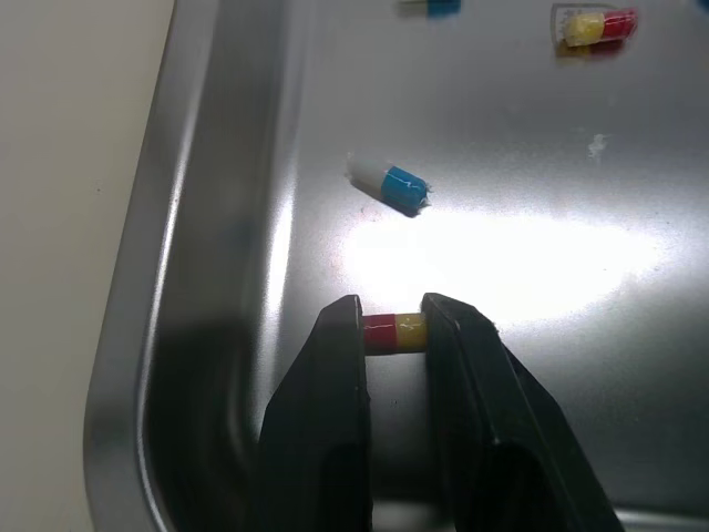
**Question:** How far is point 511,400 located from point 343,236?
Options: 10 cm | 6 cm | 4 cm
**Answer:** 6 cm

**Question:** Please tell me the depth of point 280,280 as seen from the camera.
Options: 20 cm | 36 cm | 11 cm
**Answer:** 11 cm

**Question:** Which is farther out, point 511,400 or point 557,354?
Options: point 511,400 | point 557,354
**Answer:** point 557,354

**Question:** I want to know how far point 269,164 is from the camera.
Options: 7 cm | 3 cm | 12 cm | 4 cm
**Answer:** 12 cm

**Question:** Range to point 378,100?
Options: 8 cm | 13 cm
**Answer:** 13 cm

